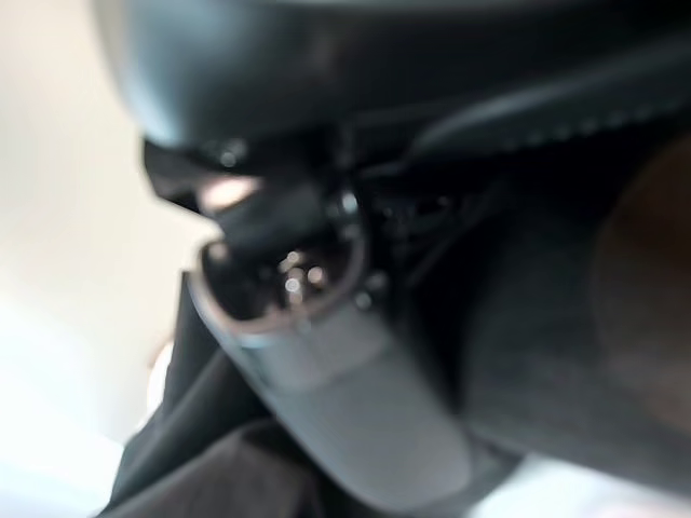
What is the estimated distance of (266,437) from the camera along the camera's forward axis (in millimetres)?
117

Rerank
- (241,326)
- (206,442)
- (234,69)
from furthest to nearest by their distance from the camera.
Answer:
1. (206,442)
2. (241,326)
3. (234,69)

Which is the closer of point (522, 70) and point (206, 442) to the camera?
point (522, 70)

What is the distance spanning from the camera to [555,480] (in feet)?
0.35

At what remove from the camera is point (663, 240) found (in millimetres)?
82

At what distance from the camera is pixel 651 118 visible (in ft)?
0.25

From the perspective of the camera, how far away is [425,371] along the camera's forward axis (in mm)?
100

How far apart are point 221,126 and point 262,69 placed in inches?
0.64

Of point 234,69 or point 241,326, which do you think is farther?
point 241,326

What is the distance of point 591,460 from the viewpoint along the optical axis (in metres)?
0.08

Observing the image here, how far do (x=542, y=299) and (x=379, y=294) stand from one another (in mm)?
49

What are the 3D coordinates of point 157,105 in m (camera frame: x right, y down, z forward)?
(-0.038, -0.034, 0.066)

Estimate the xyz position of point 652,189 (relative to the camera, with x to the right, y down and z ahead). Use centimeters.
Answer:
(8.1, -2.1, 8.5)

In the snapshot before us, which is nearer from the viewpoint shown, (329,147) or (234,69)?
(234,69)

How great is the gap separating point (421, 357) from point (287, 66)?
82 mm

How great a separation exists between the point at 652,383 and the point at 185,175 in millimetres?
135

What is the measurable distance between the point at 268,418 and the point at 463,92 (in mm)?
120

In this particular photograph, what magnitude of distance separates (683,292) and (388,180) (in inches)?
3.31

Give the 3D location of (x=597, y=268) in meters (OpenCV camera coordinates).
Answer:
(0.069, -0.001, 0.090)

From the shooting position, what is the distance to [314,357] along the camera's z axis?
0.09 m

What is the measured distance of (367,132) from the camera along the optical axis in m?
0.08

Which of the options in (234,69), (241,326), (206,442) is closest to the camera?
(234,69)

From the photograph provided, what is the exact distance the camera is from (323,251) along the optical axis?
9.0 centimetres
